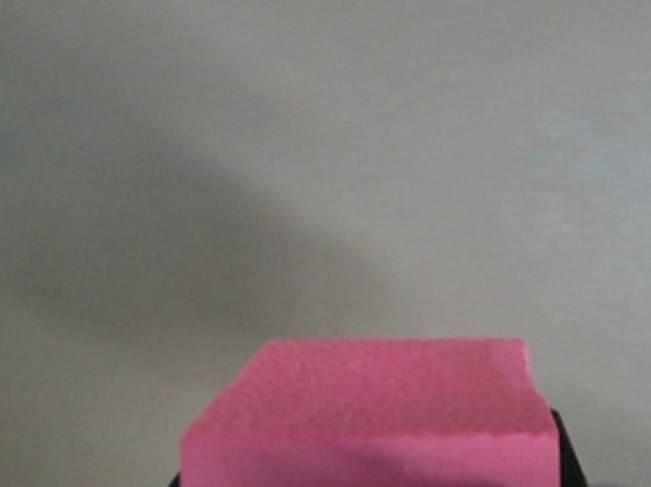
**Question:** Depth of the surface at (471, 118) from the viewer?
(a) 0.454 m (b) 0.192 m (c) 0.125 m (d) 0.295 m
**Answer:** d

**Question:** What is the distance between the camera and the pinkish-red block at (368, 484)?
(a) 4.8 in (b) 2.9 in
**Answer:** a

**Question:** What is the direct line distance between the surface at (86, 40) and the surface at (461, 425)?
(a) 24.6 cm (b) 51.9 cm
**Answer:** a

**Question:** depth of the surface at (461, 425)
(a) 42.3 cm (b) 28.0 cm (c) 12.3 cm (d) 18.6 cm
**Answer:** c

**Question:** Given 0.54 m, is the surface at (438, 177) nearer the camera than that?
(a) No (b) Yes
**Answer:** b

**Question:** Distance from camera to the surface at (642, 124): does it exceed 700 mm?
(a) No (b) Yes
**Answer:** a

